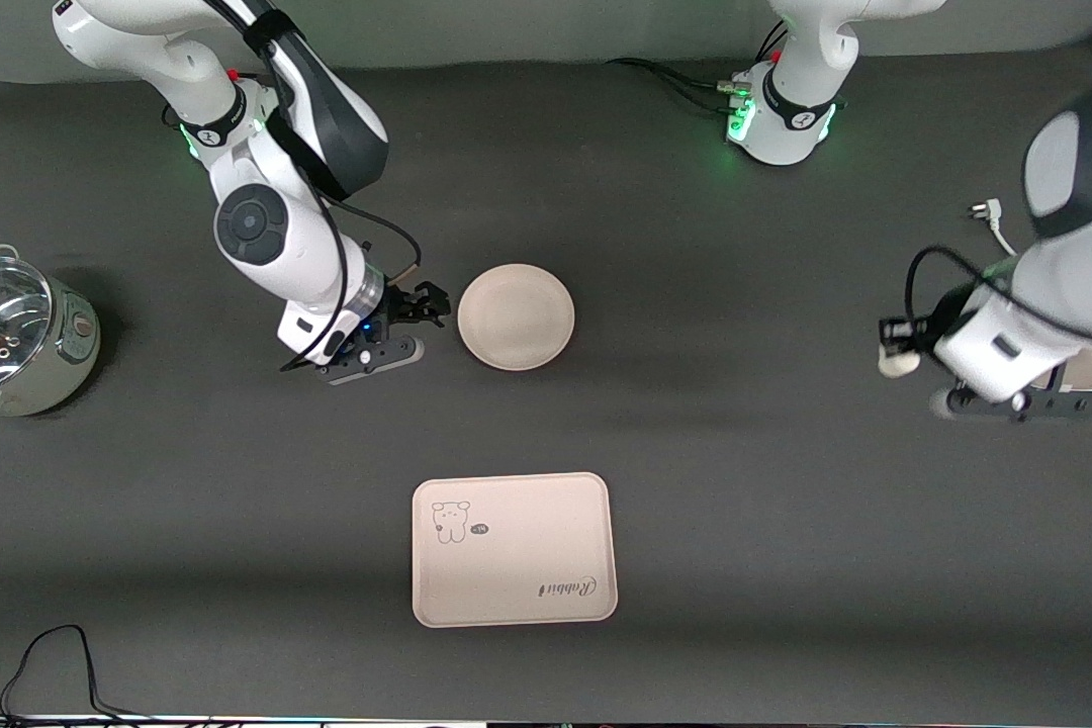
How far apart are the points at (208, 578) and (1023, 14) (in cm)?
175.1
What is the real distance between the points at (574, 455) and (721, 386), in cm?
26.8
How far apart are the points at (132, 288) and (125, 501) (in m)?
0.39
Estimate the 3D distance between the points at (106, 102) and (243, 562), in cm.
99.6
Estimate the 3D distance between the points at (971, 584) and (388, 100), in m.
1.28
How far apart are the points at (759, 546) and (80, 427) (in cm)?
110.9
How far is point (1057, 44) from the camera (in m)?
1.29
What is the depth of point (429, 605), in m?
0.98
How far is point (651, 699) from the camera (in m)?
0.93
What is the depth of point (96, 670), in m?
0.97
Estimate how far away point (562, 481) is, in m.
1.04
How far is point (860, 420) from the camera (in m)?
1.05
